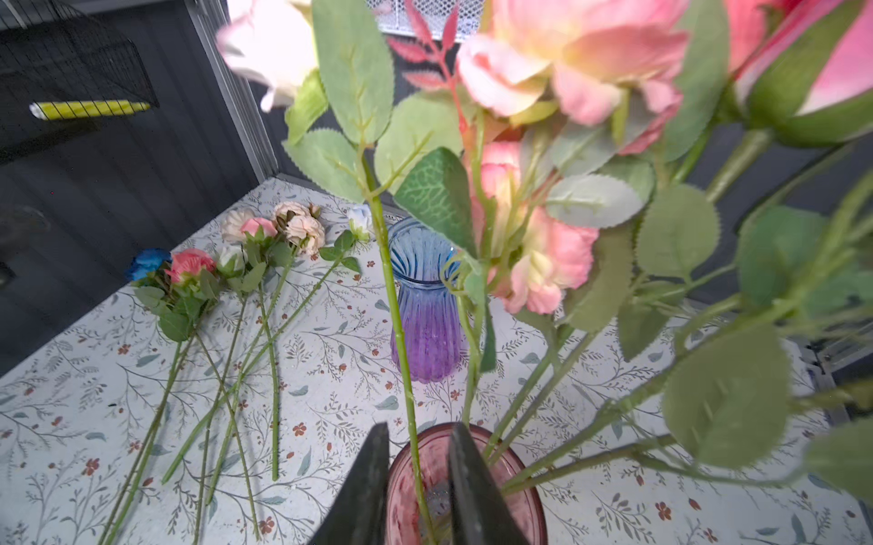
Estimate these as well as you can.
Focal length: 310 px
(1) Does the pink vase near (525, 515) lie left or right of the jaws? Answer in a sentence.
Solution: In the photo, the pink vase near (525, 515) is found to the right of the gripper.
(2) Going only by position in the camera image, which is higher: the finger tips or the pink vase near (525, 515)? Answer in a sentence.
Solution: In the camera image, the finger tips appear higher than the pink vase near (525, 515).
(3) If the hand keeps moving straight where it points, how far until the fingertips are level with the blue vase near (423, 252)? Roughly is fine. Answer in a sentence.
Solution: Counting only the direction the gripper points, the blue vase near (423, 252) is ahead of the jaw tips by 27 cm.
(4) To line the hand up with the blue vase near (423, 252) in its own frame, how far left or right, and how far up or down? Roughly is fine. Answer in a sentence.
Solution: To line the gripper up with the blue vase near (423, 252) in its own frame, it should move 1 cm right and 6 cm down.
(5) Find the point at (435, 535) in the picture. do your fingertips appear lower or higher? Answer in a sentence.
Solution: In the picture, the fingertips appear higher than the point at (435, 535).
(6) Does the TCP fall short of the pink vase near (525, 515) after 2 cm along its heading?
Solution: yes
